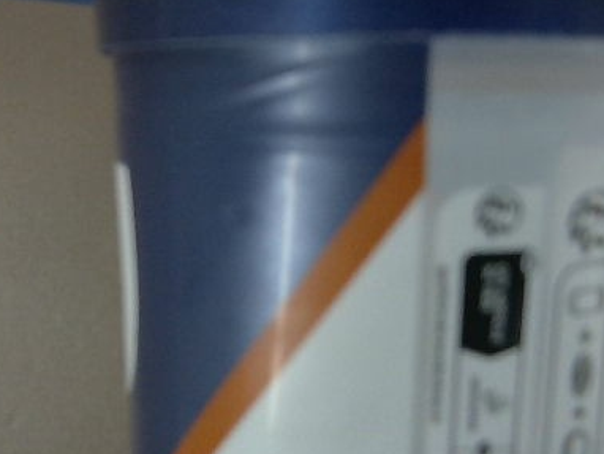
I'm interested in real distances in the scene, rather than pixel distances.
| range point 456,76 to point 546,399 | 0.041 m |
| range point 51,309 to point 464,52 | 0.124 m |
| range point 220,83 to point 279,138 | 0.010 m |
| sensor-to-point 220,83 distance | 0.087 m |
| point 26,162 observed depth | 0.166 m |
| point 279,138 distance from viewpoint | 0.085 m |
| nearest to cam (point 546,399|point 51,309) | point 546,399 |
